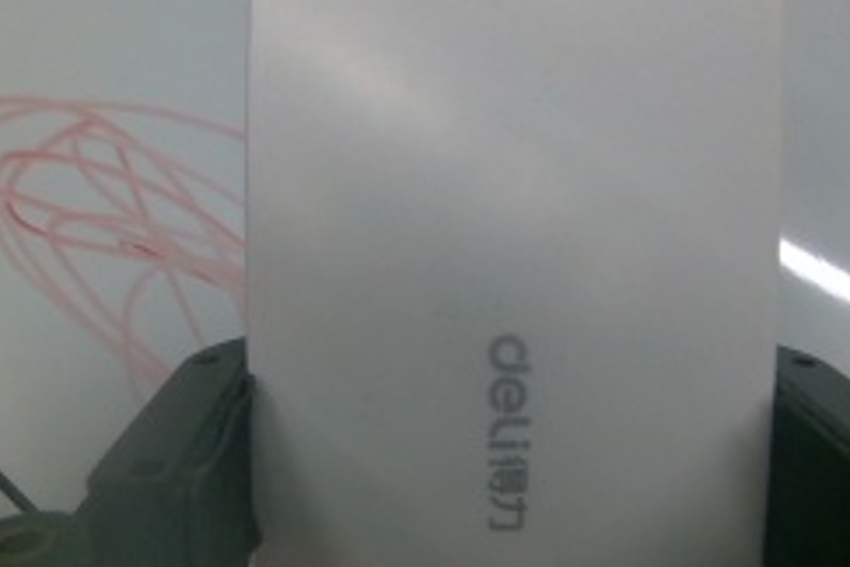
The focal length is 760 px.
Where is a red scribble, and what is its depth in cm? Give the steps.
Pixel: (110, 211)
Edges: (30, 274), (193, 115)
Apparent size = sqrt((193 - 30)^2 + (274 - 115)^2) = 228 px
True size: about 5.2 cm
Depth = focal length * true size / apparent size = 760 * 5.2 / 228 = 17.3 cm
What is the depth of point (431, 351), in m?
0.083
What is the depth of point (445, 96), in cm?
8.3
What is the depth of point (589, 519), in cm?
8.4
